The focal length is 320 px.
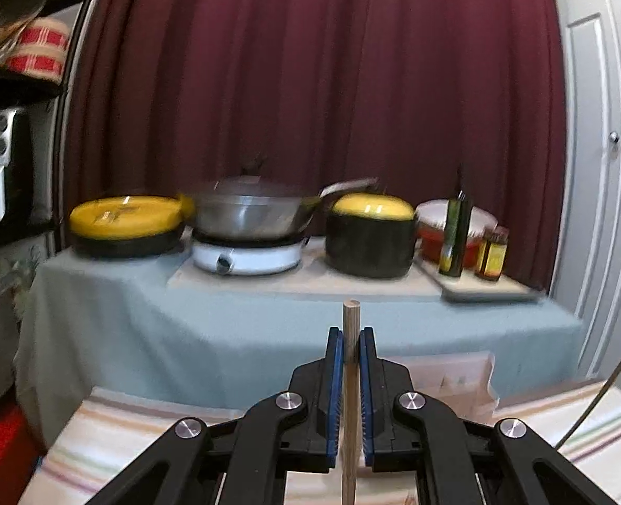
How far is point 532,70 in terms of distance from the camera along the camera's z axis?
2.597ft

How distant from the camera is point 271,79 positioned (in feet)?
3.067

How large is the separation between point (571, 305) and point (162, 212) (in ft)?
4.382

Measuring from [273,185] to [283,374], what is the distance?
0.384 m

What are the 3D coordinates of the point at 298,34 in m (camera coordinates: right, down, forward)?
(-0.062, -0.706, 0.880)

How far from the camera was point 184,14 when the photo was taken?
0.830 metres

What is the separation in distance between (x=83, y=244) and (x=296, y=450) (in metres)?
0.710

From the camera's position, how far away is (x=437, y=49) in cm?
89.8

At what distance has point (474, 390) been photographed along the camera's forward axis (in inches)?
11.53

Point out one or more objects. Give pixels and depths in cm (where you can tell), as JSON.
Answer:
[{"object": "striped cloth", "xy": [110, 442], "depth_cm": 32.9}, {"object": "light wooden chopstick", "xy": [348, 497]}]

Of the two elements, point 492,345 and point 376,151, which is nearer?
point 492,345

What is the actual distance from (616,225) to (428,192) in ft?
2.236

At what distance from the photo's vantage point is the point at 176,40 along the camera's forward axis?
858 millimetres

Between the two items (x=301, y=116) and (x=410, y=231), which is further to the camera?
(x=301, y=116)

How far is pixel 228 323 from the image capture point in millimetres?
554

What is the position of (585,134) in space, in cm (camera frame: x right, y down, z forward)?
(99.0, -45.2, 80.5)

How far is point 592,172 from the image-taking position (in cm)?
79.2

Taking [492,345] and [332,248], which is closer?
[492,345]
